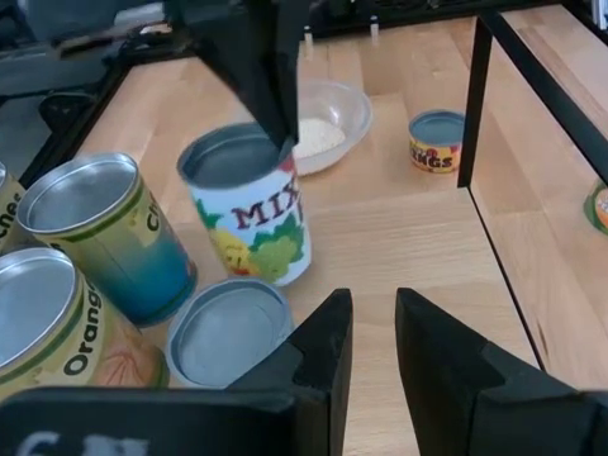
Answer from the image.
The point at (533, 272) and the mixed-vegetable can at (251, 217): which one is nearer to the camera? the mixed-vegetable can at (251, 217)
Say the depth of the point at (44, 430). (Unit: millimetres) ~38 millimetres
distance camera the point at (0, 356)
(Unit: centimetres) ~17.8 centimetres
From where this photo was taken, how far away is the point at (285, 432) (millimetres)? ~36 millimetres
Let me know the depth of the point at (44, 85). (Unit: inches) ~115.9 inches
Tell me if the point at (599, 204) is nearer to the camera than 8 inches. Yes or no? no
